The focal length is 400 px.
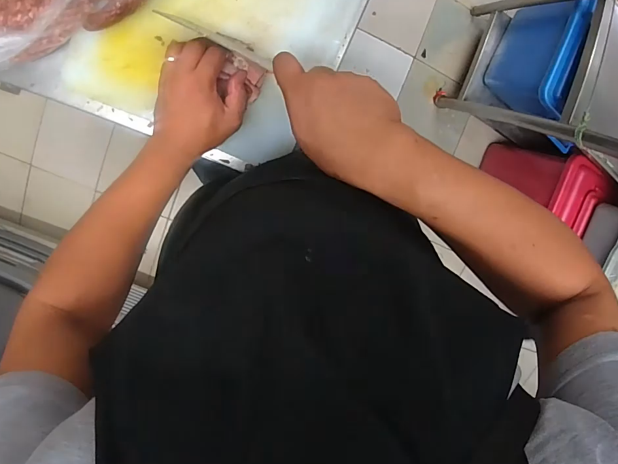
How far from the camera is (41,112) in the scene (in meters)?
1.235

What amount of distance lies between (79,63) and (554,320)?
0.616 metres

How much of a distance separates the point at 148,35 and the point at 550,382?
0.571m

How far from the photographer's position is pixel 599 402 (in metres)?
0.204

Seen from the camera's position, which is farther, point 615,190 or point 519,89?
point 519,89

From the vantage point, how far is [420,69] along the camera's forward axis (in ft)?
4.429

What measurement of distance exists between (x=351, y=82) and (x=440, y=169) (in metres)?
0.111

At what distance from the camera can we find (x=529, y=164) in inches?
57.37

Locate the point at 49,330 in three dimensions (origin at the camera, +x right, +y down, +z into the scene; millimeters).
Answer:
(-226, 89, 295)

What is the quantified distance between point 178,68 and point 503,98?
112.9 cm

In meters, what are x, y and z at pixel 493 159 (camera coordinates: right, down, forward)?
(0.782, -0.293, 1.542)

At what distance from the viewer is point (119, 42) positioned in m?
0.438

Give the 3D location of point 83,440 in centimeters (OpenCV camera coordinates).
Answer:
(-11.2, 11.0, 16.4)

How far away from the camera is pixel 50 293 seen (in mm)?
309

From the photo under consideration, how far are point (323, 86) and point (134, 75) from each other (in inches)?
11.02

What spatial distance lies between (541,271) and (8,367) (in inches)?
18.47

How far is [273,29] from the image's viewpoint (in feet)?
1.537

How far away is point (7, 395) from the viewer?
0.671 feet

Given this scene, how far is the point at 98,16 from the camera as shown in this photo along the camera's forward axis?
400mm
